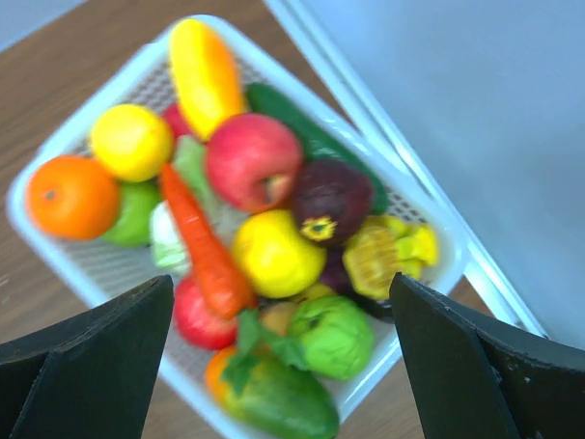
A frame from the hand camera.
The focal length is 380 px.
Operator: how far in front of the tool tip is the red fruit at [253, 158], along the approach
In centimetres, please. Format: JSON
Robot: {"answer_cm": 14.1}
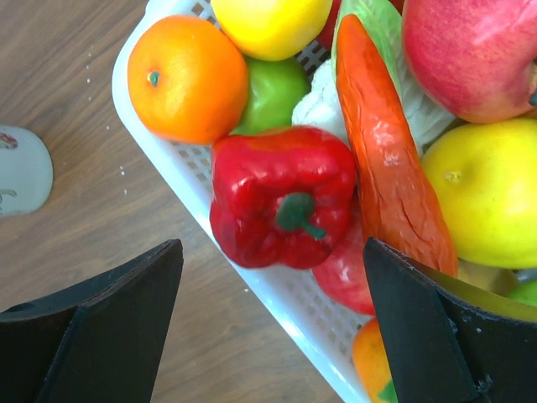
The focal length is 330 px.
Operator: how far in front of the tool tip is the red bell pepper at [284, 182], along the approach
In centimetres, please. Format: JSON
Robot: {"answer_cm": 2.0}
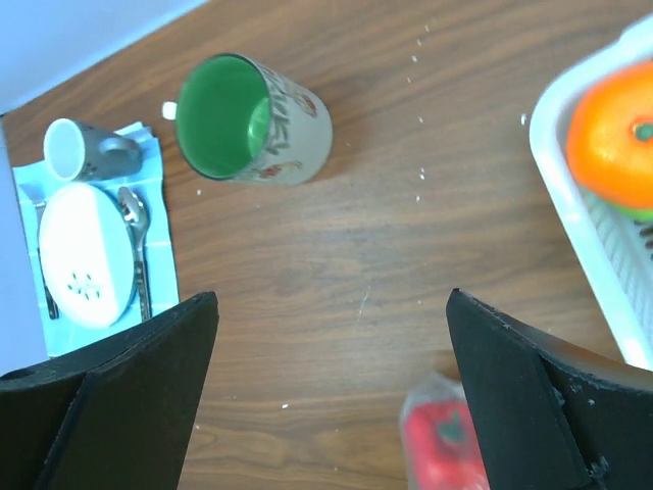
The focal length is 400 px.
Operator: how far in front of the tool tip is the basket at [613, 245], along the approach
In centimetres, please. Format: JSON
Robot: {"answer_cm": 7.8}
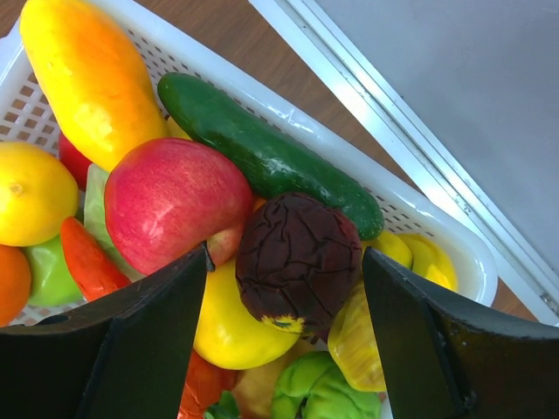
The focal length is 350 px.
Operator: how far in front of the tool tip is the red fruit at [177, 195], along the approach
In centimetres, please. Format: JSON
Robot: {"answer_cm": 2.7}
